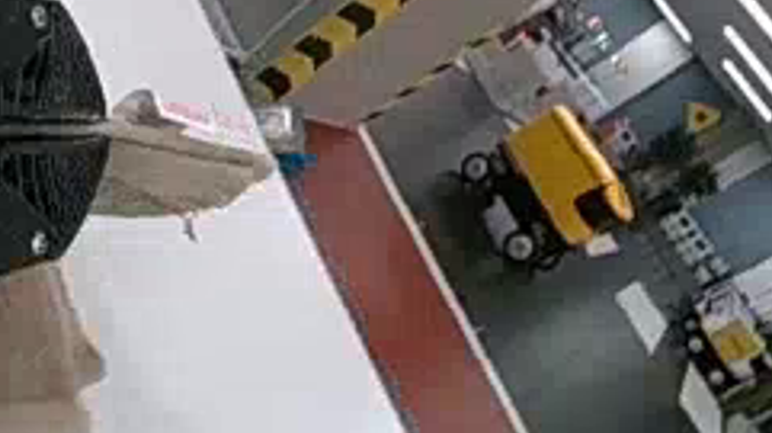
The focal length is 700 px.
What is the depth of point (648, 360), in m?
5.61
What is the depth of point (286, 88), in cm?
248.3
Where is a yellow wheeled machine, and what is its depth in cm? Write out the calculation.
Pixel: (549, 187)
Opposite edges: (515, 133), (576, 246)
Size in pixels = √((576 − 515)² + (246 − 133)²) = 128 px
Real size ≈ 72.3 cm
Distance = focal length × real size / size in pixels = 700 × 72.3 / 128 = 395.4 cm
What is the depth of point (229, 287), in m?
0.41
